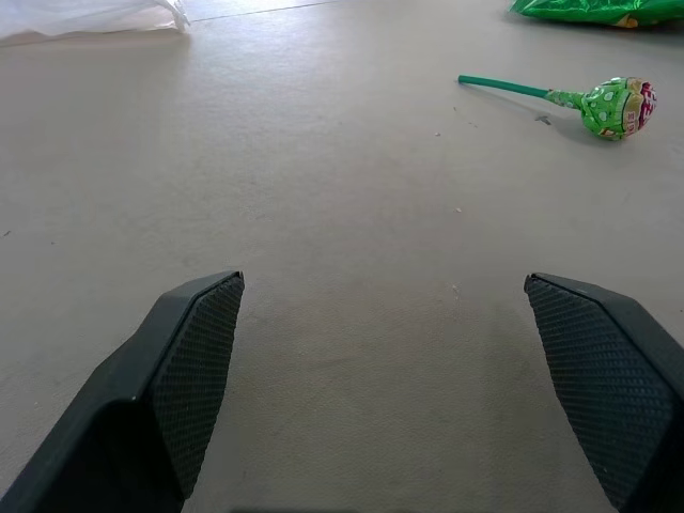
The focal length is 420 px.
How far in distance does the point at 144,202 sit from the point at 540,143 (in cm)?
15.8

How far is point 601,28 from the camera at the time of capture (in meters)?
0.289

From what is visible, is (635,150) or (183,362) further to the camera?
(635,150)

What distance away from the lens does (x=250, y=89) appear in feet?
0.668

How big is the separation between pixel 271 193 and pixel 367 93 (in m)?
0.087

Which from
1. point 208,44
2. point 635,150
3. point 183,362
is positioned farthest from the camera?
point 208,44

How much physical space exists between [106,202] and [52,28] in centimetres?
16.9

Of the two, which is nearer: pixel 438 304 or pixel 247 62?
pixel 438 304

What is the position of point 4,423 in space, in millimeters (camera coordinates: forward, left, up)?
(90, 73, -36)

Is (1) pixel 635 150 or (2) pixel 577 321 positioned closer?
(2) pixel 577 321

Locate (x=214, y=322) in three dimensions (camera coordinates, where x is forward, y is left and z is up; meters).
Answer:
(0.082, 0.025, -0.012)

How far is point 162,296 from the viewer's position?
78 millimetres

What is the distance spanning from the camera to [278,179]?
15.5cm

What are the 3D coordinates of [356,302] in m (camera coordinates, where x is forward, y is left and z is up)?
(0.116, -0.004, -0.012)

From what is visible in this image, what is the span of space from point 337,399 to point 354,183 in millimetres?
83

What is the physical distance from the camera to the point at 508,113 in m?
0.194

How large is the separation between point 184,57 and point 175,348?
0.216 meters

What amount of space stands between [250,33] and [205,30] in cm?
2.8

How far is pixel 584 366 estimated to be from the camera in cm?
7.7

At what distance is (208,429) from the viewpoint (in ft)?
0.250

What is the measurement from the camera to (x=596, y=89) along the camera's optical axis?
0.566 ft

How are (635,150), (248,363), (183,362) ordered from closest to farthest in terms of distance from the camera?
(183,362), (248,363), (635,150)

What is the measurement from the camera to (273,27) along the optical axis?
265 mm
